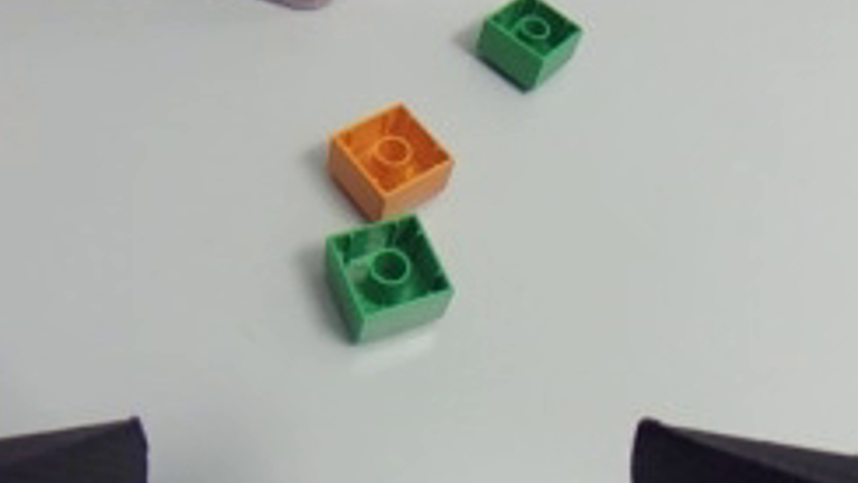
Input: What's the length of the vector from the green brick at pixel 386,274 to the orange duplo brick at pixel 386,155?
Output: 4.6 centimeters
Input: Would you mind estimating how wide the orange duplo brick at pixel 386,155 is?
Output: 3.8 centimeters
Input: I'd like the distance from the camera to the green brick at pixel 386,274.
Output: 26.8 centimeters
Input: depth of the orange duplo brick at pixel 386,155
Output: 28.7 centimeters
